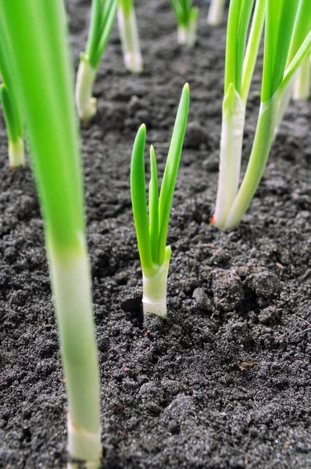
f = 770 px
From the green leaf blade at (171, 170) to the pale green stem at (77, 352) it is 3.6 inches.
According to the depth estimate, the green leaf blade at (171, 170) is 12.2 inches from the camera.
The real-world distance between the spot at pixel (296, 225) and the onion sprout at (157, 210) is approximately 4.5 inches.
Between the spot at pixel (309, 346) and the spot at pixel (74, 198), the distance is 5.8 inches.
